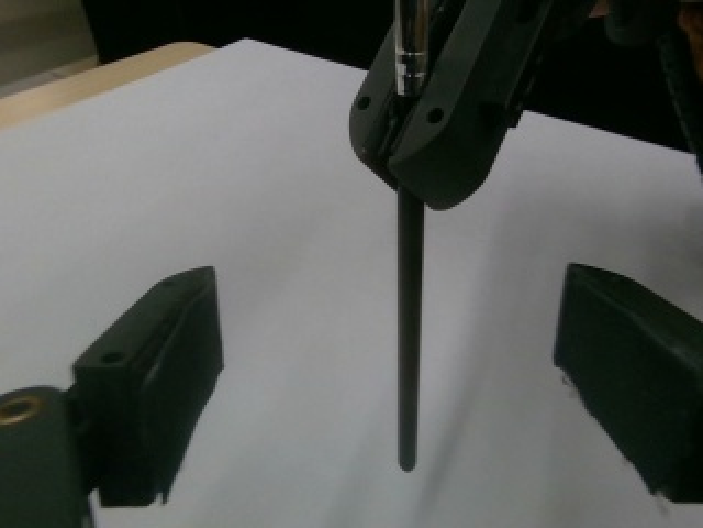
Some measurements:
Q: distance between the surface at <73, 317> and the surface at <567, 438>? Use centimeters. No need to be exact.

24

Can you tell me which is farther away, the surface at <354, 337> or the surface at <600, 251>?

surface at <600, 251>

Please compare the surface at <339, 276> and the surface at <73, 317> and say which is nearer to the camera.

surface at <73, 317>

